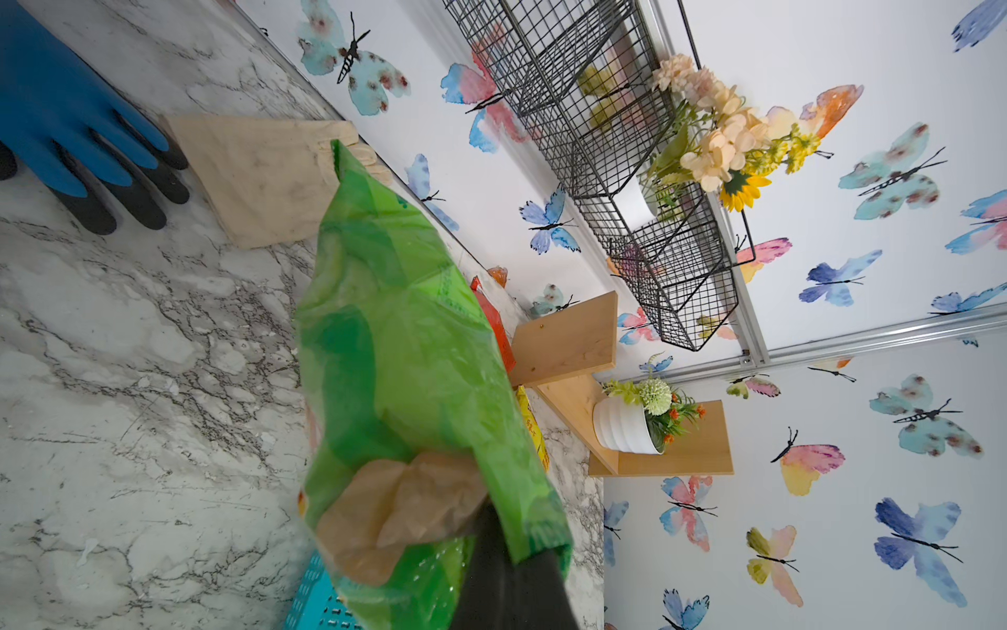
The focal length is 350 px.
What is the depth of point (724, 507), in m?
0.764
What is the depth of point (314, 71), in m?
0.490
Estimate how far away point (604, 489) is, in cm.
94.4
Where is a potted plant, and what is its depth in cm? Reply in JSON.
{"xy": [645, 410], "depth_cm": 67.9}
